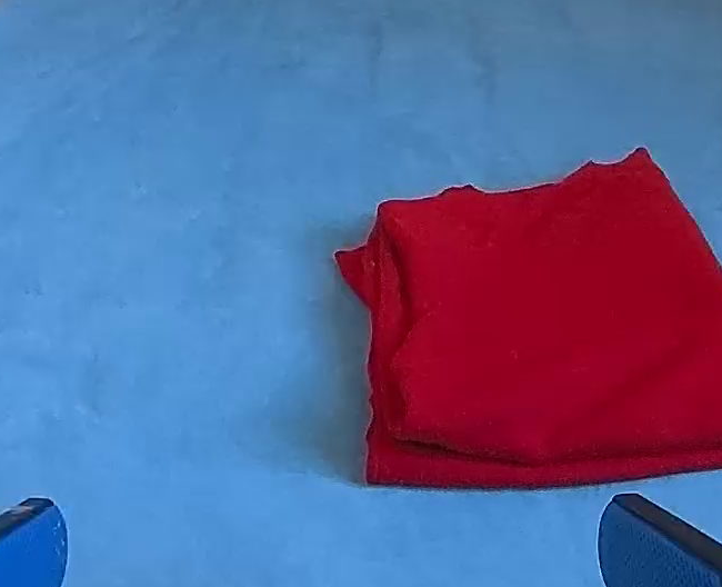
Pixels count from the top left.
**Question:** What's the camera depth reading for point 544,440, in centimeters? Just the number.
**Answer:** 40.7

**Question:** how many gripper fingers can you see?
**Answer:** there are two gripper fingers in view.

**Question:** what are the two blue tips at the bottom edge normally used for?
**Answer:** gripping and picking things up

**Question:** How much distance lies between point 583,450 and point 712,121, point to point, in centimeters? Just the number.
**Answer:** 44.8

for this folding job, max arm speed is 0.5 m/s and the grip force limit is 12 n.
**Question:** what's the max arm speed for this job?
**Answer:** the max arm speed is 0.5 m/s.

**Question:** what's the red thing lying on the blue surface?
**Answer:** it's a folded piece of red fabric, probably a garment like a shirt.

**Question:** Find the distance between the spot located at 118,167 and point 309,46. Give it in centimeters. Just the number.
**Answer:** 30.2

